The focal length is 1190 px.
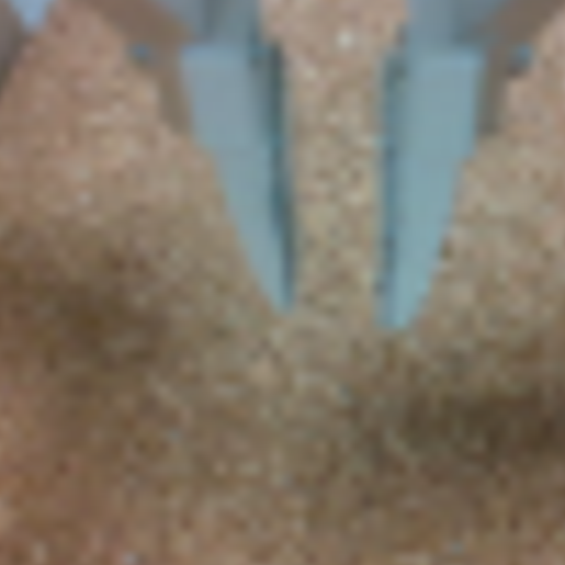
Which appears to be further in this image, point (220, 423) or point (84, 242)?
point (84, 242)

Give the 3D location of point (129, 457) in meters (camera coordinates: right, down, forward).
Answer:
(-0.030, 0.035, 0.242)

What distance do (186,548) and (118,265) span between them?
7.5 centimetres

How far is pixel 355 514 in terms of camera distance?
0.22 meters

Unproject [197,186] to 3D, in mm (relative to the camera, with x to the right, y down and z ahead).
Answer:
(-20, -23, 282)

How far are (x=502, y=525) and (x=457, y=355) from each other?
0.121ft

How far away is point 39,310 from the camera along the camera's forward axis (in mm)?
274

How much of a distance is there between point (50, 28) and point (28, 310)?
0.10m

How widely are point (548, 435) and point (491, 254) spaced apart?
0.04 metres

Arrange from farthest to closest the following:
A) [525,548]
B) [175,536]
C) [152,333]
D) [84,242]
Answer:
[84,242] → [152,333] → [175,536] → [525,548]

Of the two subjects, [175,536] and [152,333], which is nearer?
[175,536]

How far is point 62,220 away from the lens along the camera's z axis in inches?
11.37

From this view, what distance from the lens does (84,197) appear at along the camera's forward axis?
0.29 meters

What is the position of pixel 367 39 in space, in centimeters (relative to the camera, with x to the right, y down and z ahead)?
(2.1, -6.1, 29.3)

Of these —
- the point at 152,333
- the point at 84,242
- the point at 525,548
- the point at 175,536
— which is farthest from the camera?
the point at 84,242

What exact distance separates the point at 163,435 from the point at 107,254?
0.05 m

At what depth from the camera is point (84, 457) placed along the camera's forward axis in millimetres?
246

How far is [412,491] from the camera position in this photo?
0.710 feet

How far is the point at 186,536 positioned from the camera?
22.7cm

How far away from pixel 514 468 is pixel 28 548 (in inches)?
3.76

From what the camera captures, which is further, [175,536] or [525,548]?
[175,536]

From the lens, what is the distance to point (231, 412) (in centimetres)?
24.0

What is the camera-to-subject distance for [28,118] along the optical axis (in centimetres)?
31.5
